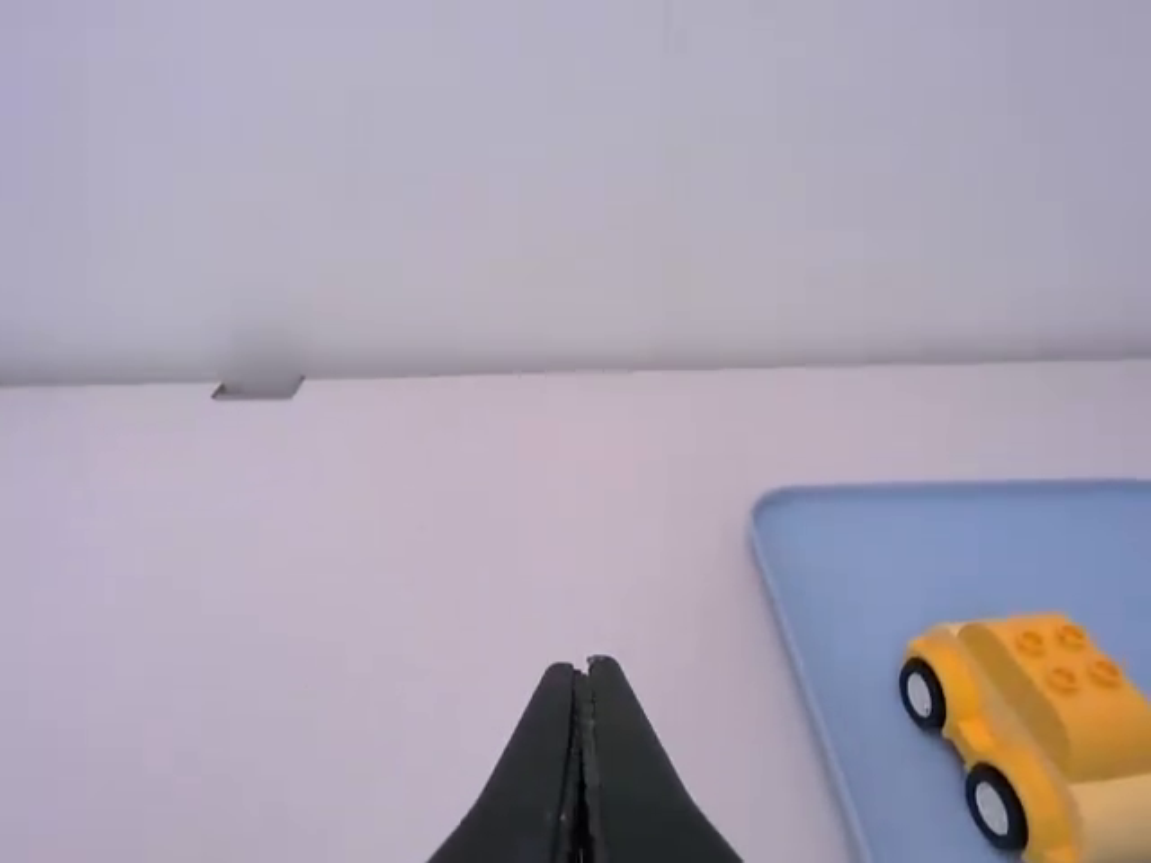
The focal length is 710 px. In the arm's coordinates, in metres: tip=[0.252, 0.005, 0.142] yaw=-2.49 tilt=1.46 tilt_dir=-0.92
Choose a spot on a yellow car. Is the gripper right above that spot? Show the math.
Yellow car: at (1045, 720)
Going straight down, the gripper lands: below the image
Error right in the image ≈ 0.153 m
Error up in the image ≈ 0.086 m
Image right, in the arm's axes = (cos(yaw), sin(yaw)) = (cos(-2.49), sin(-2.49)) = (-0.795, -0.606)
Image up, in the arm's axes = (-sin(yaw), cos(yaw)) = (0.606, -0.795)
Move = error right * image right + error up * image up = 0.153 * (-0.795, -0.606) + 0.086 * (0.606, -0.795) = (-0.070, -0.161) m
New position = tip + move = (0.252, 0.005) + (-0.070, -0.161) = (0.182, -0.156) m
Distance to move = sqrt((-0.070)^2 + (-0.161)^2) = 0.176 m
Lined up (within 0.02 m)? 0.176 >= 0.02, so no
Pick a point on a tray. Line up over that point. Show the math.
Tray: at (869, 565)
Going straight down, the gripper lands: below the image
Error right in the image ≈ 0.154 m
Error up in the image ≈ 0.223 m
Image right, in the arm's axes = (cos(yaw), sin(yaw)) = (cos(-2.49), sin(-2.49)) = (-0.795, -0.606)
Image up, in the arm's axes = (-sin(yaw), cos(yaw)) = (0.606, -0.795)
Move = error right * image right + error up * image up = 0.154 * (-0.795, -0.606) + 0.223 * (0.606, -0.795) = (0.013, -0.271) m
New position = tip + move = (0.252, 0.005) + (0.013, -0.271) = (0.265, -0.266) m
Distance to move = sqrt(0.013^2 + (-0.271)^2) = 0.271 m
Lined up to begin with (within 0.02 m)? 0.271 >= 0.02, so no
